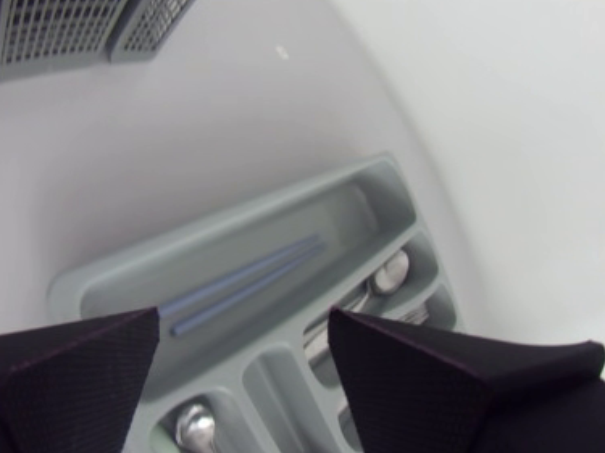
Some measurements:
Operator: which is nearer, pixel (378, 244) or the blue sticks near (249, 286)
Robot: Pretty sure it's the blue sticks near (249, 286).
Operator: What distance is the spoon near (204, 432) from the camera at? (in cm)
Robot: Close to 20.2 cm.
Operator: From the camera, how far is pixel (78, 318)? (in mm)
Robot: It's 156 mm away.
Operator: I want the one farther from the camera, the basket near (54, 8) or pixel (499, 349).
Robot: My answer is the basket near (54, 8).
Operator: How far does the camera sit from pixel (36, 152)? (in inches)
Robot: That's 7.5 in.
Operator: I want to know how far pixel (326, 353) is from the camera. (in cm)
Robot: 29.9 cm, roughly.
